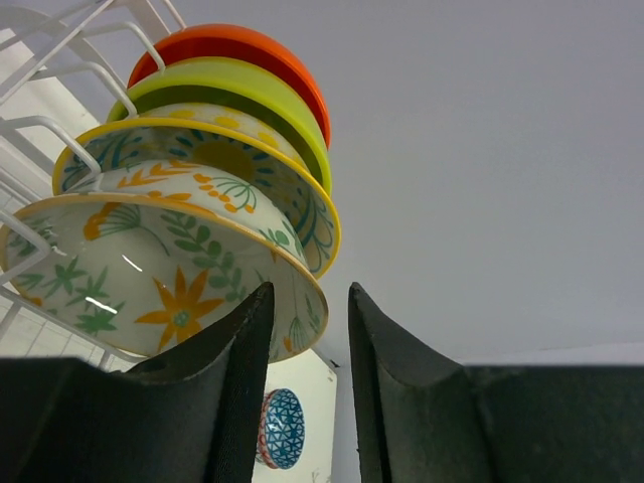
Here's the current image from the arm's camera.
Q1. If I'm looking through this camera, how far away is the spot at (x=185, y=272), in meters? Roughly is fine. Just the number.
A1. 0.20

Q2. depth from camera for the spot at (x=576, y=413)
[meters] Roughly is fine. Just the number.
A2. 0.03

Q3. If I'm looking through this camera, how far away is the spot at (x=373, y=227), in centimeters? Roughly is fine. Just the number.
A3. 61

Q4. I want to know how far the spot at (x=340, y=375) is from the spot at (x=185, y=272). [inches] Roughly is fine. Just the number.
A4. 38

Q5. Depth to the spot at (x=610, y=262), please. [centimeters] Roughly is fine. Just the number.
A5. 65

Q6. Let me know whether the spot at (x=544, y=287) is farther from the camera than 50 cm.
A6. yes

